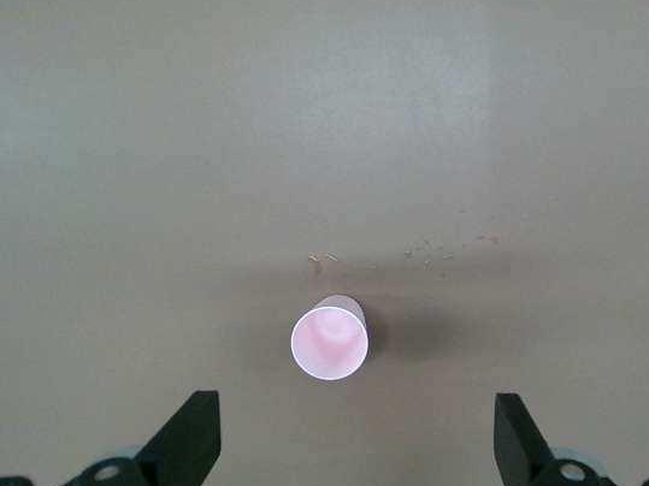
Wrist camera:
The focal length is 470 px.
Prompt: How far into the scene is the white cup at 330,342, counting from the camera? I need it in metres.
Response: 0.534 metres

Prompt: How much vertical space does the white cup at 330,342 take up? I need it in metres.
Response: 0.077 metres

